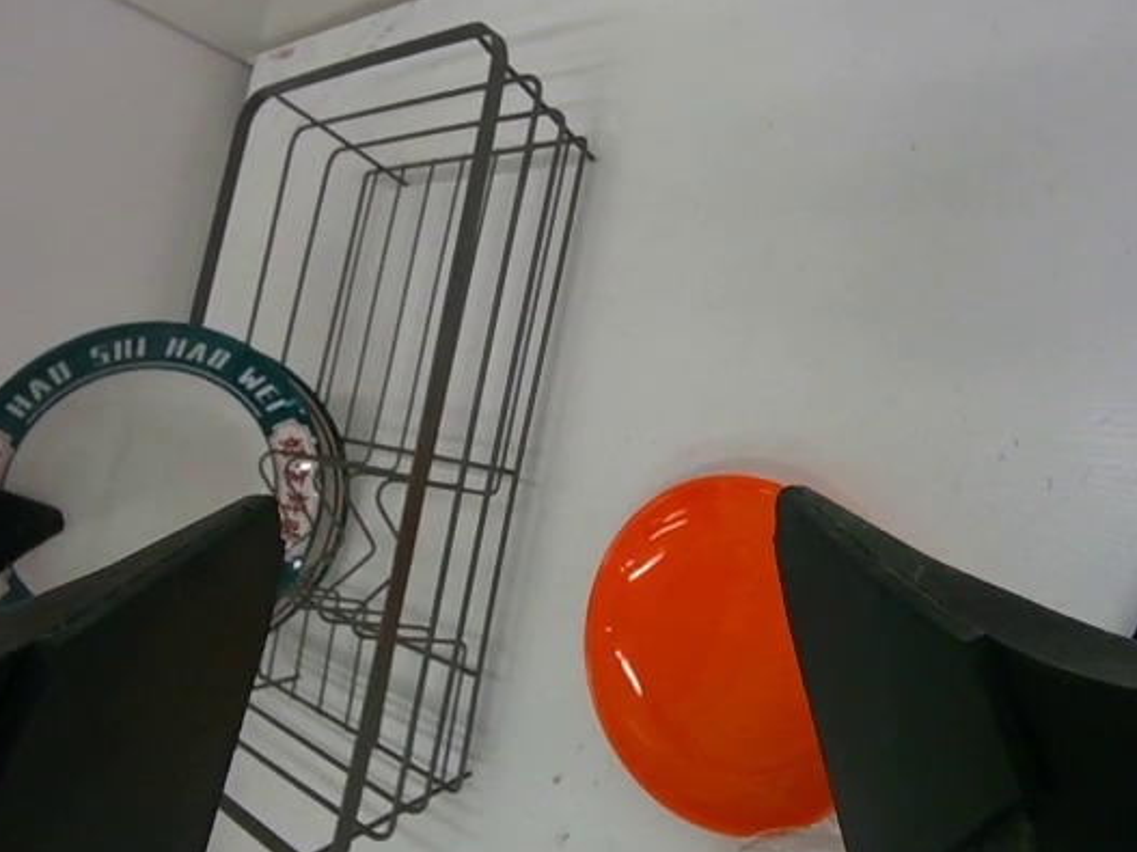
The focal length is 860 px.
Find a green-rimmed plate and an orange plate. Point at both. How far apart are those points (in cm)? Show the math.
Green-rimmed plate: at (186, 423), depth ≈ 46.7 cm
Orange plate: at (693, 674), depth ≈ 38.9 cm
Difference in the image plane ≈ 28.8 cm
Depth difference = 46.7 - 38.9 = 7.8 cm
Straight-line distance = sqrt(difference in the image plane^2 + depth difference^2) = sqrt(28.8^2 + 7.8^2) = 29.8 cm
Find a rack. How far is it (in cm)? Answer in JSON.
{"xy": [402, 188], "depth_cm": 61.7}
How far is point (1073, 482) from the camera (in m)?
0.309
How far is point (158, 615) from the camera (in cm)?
10.3
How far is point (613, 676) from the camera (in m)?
0.406
